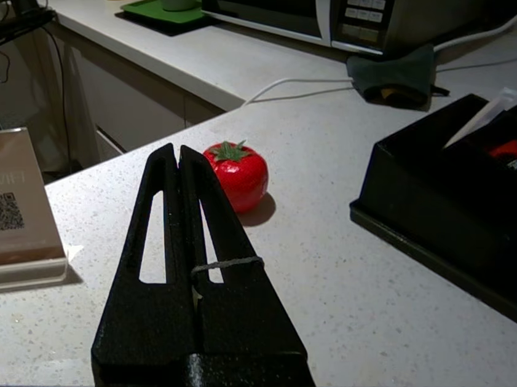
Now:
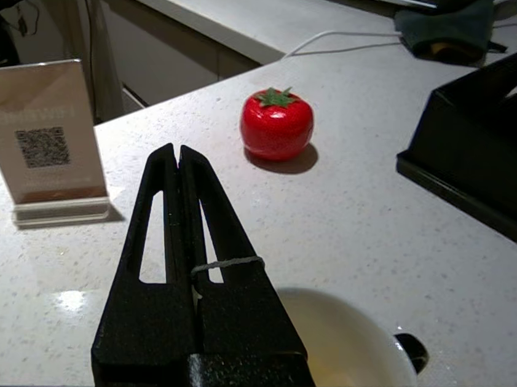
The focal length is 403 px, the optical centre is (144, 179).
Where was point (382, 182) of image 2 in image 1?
[338, 231]
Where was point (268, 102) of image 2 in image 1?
[223, 156]
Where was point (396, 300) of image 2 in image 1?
[353, 359]
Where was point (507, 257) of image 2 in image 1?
[458, 307]
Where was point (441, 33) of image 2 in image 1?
[388, 79]
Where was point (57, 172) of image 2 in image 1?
[11, 236]
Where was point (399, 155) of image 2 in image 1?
[351, 204]
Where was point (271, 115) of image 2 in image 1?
[225, 169]
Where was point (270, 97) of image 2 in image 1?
[224, 151]
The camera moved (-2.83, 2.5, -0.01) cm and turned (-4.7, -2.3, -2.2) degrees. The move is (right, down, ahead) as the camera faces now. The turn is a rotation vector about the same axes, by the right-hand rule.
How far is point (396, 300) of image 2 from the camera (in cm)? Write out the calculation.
Same point in image 1: (353, 359)
Lens distortion: small
Corrected for the turn = (353, 359) rotated by (4.7, 2.3, 2.2) degrees = (360, 332)
Disparity in x = 360 − 396 = -36 px
Pixels from centre = 360 − 144 = 216 px
Depth = (focal length × move right − pixels from centre × move ahead) ÷ disparity = (403 × (-2.83) − 216 × (-0.01)) ÷ (-36) = (-1140.49 − (-2.16)) ÷ (-36) = -1138.33 ÷ (-36) = 31.6 cm
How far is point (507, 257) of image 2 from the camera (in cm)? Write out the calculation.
Same point in image 1: (458, 307)
Lens distortion: small
Corrected for the turn = (458, 307) rotated by (4.7, 2.3, 2.2) degrees = (472, 287)
Disparity in x = 472 − 507 = -35 px
Pixels from centre = 472 − 144 = 328 px
Depth = (focal length × move right − pixels from centre × move ahead) ÷ disparity = (403 × (-2.83) − 328 × (-0.01)) ÷ (-35) = (-1140.49 − (-3.28)) ÷ (-35) = -1137.21 ÷ (-35) = 32.5 cm
